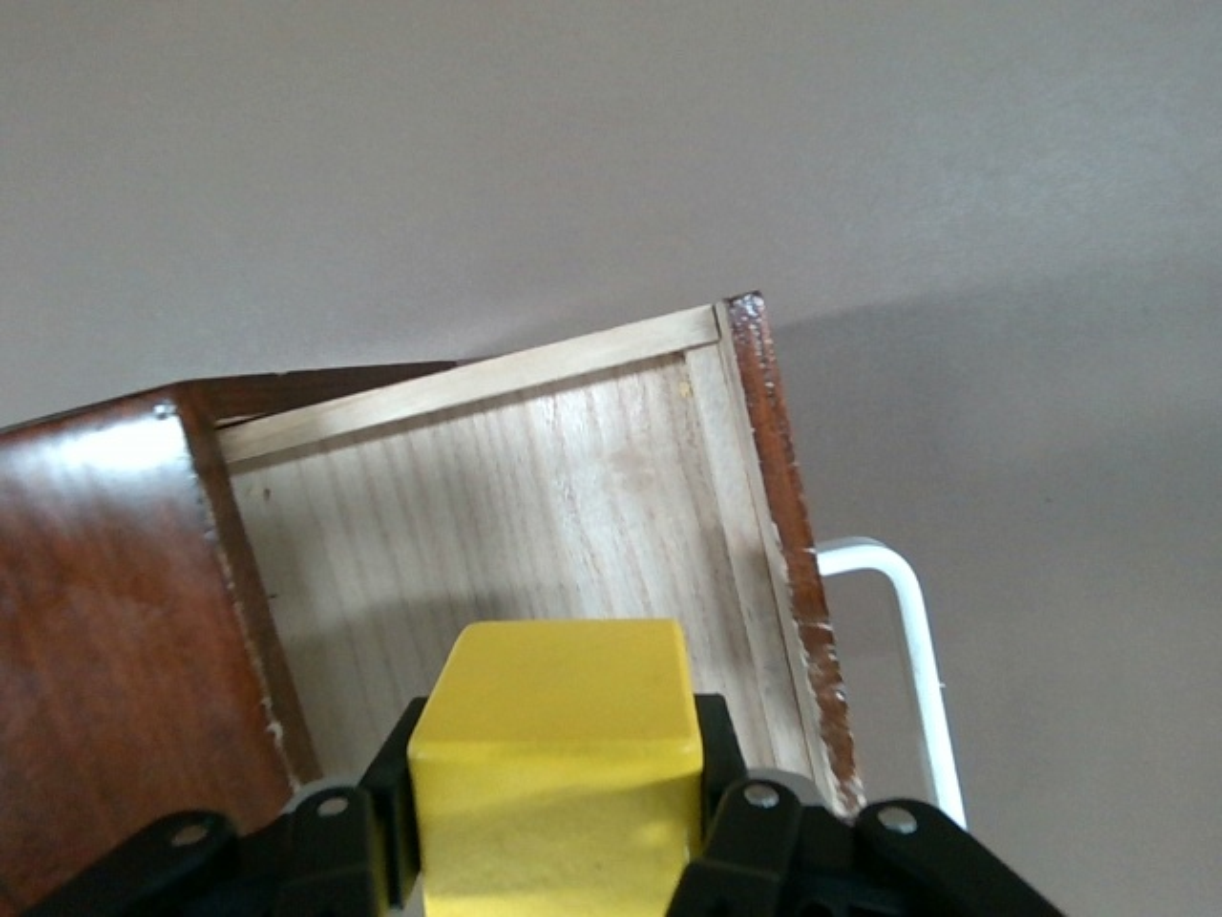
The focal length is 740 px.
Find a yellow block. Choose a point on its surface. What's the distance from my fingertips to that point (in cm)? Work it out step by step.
Where the fingertips would meet: pixel (566, 730), depth ~ 16.4 cm
Yellow block: pixel (554, 749), depth ~ 12.1 cm
Forward = object depth - fingertip depth = 12.1 - 16.4 = -4.3 cm
Right of the fingertips ~ 0.1 cm
Down from the fingertips ~ -1.2 cm
Distance = sqrt(forward**2 + right**2 + down**2) = sqrt((-4.3)**2 + 0.1**2 + (-1.2)**2) = 4.5 cm
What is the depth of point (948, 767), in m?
0.233
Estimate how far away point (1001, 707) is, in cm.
36.8
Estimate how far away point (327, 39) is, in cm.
35.5
